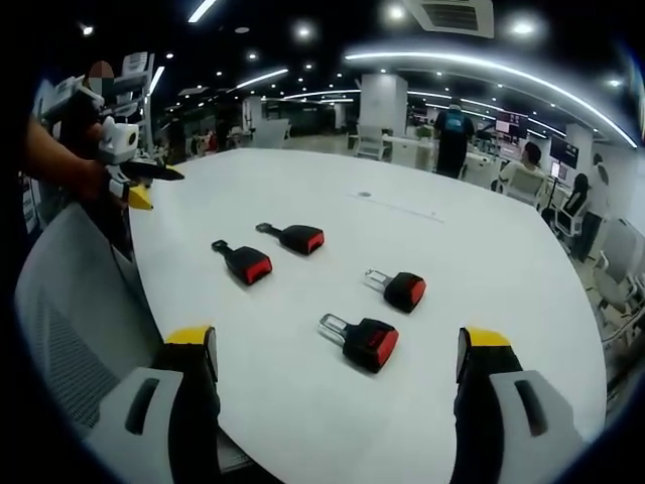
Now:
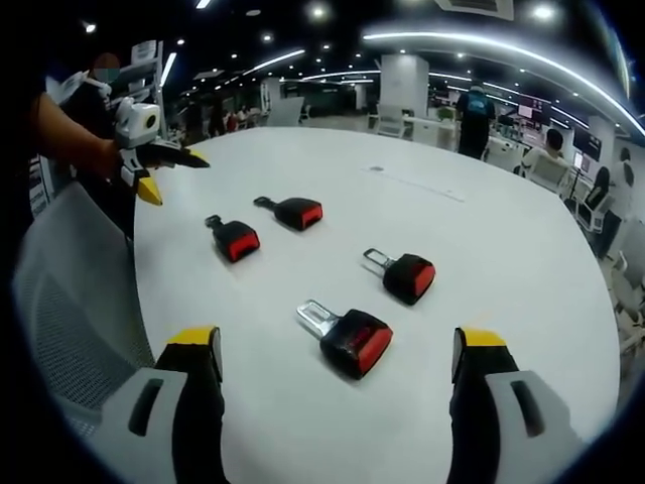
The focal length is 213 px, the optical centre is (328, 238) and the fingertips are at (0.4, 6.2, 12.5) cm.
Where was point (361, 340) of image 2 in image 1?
[376, 341]
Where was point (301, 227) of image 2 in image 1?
[307, 252]
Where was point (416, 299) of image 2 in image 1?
[412, 309]
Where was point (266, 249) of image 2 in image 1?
[277, 272]
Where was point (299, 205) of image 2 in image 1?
[304, 232]
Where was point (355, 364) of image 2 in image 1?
[375, 359]
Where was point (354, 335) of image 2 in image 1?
[369, 338]
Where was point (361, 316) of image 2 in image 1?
[373, 323]
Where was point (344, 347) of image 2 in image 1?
[363, 348]
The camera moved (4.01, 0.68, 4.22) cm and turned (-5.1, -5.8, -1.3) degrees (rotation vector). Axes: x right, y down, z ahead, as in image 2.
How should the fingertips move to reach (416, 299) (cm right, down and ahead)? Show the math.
Match in image 1: (412, 309)
Lens distortion: too large to triangulate
Estimated depth ≈ 20.7 cm
Right of the camera ≈ 9.4 cm
Down from the camera ≈ 6.6 cm
From the fingertips = (right, down, depth) − fingertips = (9.4, 6.6, 20.7) − (0.4, 6.2, 12.5) = (9.0, 0.4, 8.2) cm
Between the fingers? no
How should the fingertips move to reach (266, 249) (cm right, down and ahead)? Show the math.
Match in image 1: (277, 272)
Lens distortion: small
Without the rotation = (277, 272) rotated by (5.1, 5.8, 1.3) degrees = (299, 251)
Parallax in x = 299 − 266 = 33 px
Pixels from centre = 299 − 328 = -29 px
Depth = (focal length × move right − pixels from centre × move ahead) / parallax = (213 × 4.01 − (-29) × 4.22) / 33 = (854.13 − (-122.38)) / 33 = 976.51 / 33 = 29.6 cm
Right of the camera ≈ -9.0 cm
Down from the camera ≈ 1.6 cm
From the fingertips = (right, down, depth) − fingertips = (-9.0, 1.6, 29.6) − (0.4, 6.2, 12.5) = (-9.4, -4.6, 17.1) cm
Between the fingers? no
